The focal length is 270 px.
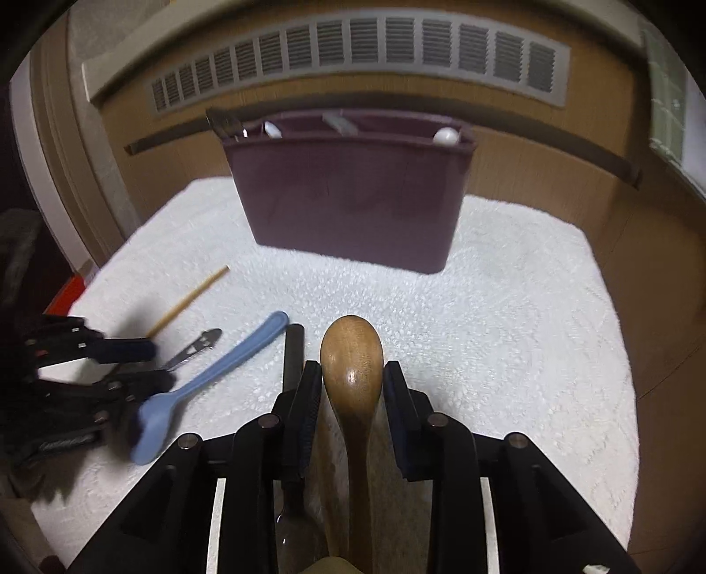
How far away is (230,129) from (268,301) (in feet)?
0.488

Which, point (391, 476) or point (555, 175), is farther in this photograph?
point (555, 175)

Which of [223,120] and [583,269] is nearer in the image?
[223,120]

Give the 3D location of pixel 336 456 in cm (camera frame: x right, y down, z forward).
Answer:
(-0.8, 8.2, 12.5)

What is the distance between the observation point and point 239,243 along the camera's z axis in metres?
0.250

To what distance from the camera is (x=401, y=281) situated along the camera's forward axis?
0.206 meters

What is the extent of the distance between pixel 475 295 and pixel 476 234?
3.25 inches

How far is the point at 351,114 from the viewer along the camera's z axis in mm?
195

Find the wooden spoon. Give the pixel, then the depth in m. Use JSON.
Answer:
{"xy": [351, 357], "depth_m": 0.117}

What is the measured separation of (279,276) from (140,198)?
530 millimetres

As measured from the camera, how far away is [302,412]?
8.5cm

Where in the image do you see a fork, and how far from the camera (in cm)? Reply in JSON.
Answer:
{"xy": [223, 123], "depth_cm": 16.9}

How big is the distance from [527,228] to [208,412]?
33.4 cm

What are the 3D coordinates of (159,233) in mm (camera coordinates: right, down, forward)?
(-252, -87, 285)

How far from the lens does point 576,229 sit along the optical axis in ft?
0.811

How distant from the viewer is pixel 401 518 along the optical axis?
0.331 ft

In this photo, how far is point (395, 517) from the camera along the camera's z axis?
0.333 feet

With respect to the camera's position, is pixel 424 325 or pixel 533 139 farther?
pixel 533 139

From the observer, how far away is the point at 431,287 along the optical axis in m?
0.199
